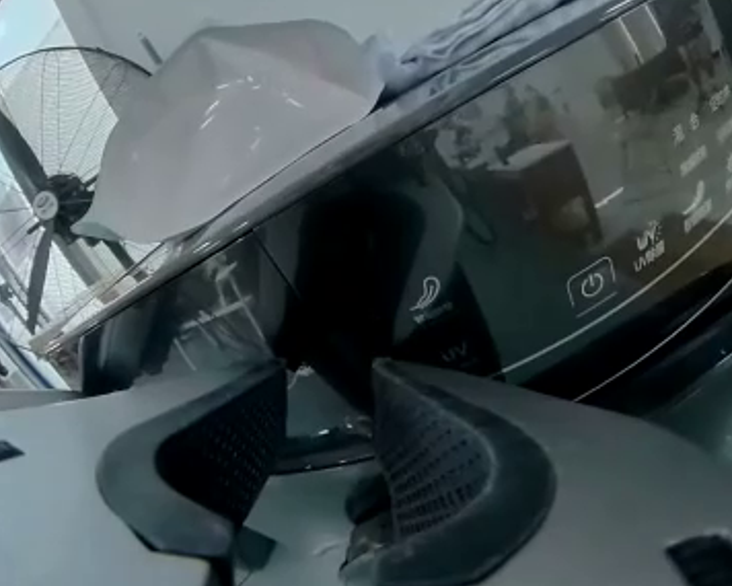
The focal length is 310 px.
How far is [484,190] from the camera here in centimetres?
8.9

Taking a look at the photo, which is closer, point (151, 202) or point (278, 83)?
point (151, 202)

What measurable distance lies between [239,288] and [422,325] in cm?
6.4

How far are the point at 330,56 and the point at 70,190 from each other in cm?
73.7

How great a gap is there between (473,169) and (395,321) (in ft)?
0.182

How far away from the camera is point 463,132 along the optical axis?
0.082 metres

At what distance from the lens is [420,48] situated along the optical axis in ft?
0.477

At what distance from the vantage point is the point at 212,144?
4.95 inches

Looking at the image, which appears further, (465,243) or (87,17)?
(87,17)

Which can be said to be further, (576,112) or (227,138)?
(227,138)

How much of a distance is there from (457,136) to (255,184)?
0.098 m

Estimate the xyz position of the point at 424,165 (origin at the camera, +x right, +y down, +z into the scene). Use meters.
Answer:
(0.018, -0.037, 0.087)

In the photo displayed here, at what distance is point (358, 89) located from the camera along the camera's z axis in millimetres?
159

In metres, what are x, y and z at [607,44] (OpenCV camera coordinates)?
(0.089, -0.079, 0.072)

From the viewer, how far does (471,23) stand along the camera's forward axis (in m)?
0.136

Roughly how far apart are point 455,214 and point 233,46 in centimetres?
14.5

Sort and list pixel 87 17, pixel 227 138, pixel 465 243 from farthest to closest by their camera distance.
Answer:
pixel 87 17 → pixel 227 138 → pixel 465 243

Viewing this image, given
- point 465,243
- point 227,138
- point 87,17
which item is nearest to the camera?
point 465,243

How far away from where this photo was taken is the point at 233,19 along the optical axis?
529mm

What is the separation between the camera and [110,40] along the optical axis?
50.1cm

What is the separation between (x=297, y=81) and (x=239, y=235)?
0.106m

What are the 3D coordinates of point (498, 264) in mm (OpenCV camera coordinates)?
(43, -8, 99)

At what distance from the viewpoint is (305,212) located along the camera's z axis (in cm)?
9.4
